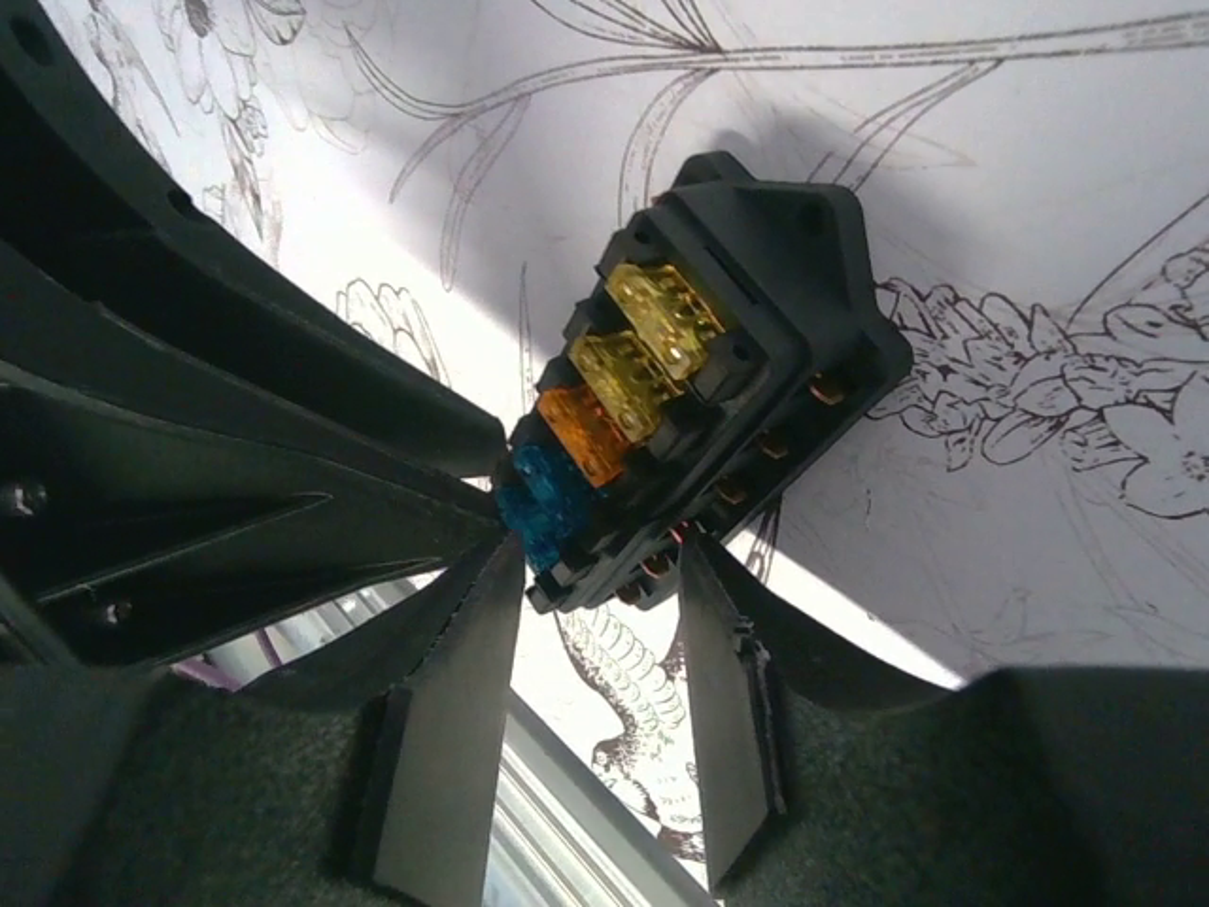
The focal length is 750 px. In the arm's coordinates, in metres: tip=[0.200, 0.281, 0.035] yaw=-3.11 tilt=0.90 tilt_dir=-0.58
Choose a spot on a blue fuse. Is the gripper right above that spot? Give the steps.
Blue fuse: pixel (522, 514)
Where the gripper would land: (582, 547)
Offset right in the image: about -0.011 m
Offset up in the image: about 0.006 m
Image right, in the arm's axes = (cos(yaw), sin(yaw)) = (cos(-3.11), sin(-3.11)) = (-1.000, -0.032)
Image up, in the arm's axes = (-sin(yaw), cos(yaw)) = (0.032, -1.000)
Move = offset right * image right + offset up * image up = -0.011 * (-1.000, -0.032) + 0.006 * (0.032, -1.000) = (0.011, -0.006) m
New position = tip + move = (0.200, 0.281) + (0.011, -0.006) = (0.211, 0.275) m
Distance to move = sqrt(0.011^2 + (-0.006)^2) = 0.013 m
Lined up (within 0.02 m)? 0.013 < 0.02, so yes
